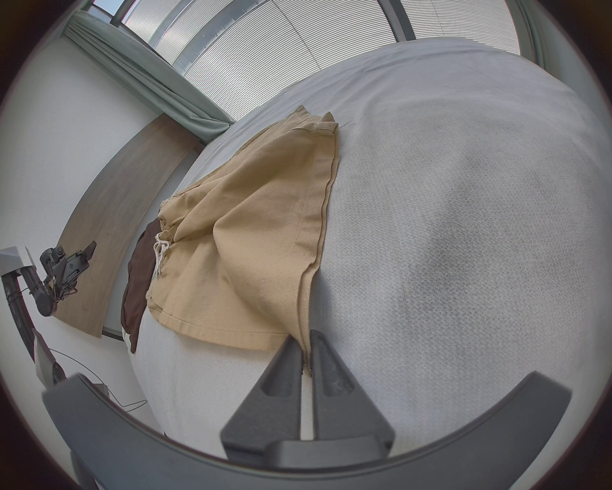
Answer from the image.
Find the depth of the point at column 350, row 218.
0.112 m

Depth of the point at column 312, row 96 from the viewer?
0.327 m

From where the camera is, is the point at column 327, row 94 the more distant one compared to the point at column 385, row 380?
yes

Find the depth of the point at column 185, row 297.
0.148 m

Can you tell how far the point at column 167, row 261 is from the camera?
0.297 m

